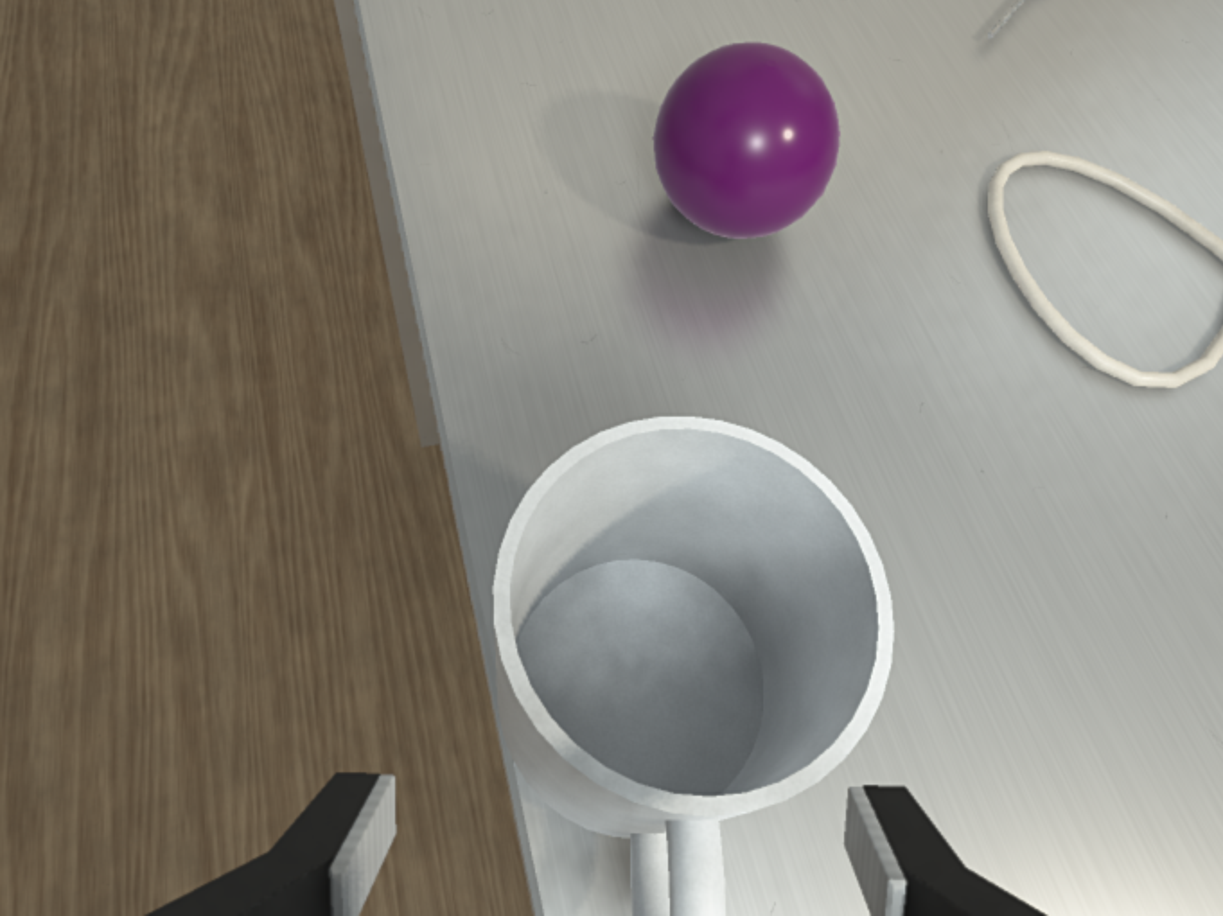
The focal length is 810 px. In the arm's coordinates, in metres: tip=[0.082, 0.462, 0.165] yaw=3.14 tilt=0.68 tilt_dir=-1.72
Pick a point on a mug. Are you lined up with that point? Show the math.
Mug: pixel (685, 642)
Spot straight below the gripper: (569, 841)
Gap right in the image ~ 0.029 m
Gap up in the image ~ 0.051 m
Image right, in the arm's axes = (cos(yaw), sin(yaw)) = (cos(3.14), sin(3.14)) = (-1.000, 0.002)
Image up, in the arm's axes = (-sin(yaw), cos(yaw)) = (-0.002, -1.000)
Move = gap right * image right + gap up * image up = 0.029 * (-1.000, 0.002) + 0.051 * (-0.002, -1.000) = (-0.029, -0.051) m
New position = tip + move = (0.082, 0.462) + (-0.029, -0.051) = (0.053, 0.411) m
Distance to move = sqrt((-0.029)**2 + (-0.051)**2) = 0.059 m
Lined up (within 0.02 m)? 0.059 >= 0.02, so no
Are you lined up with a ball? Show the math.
Ball: pixel (746, 140)
Spot straight below the gripper: (569, 841)
Gap right in the image ~ 0.040 m
Gap up in the image ~ 0.200 m
Image right, in the arm's axes = (cos(yaw), sin(yaw)) = (cos(3.14), sin(3.14)) = (-1.000, 0.002)
Image up, in the arm's axes = (-sin(yaw), cos(yaw)) = (-0.002, -1.000)
Move = gap right * image right + gap up * image up = 0.040 * (-1.000, 0.002) + 0.200 * (-0.002, -1.000) = (-0.040, -0.200) m
New position = tip + move = (0.082, 0.462) + (-0.040, -0.200) = (0.042, 0.262) m
Distance to move = sqrt((-0.040)**2 + (-0.200)**2) = 0.204 m
Lined up (within 0.02 m)? 0.204 >= 0.02, so no
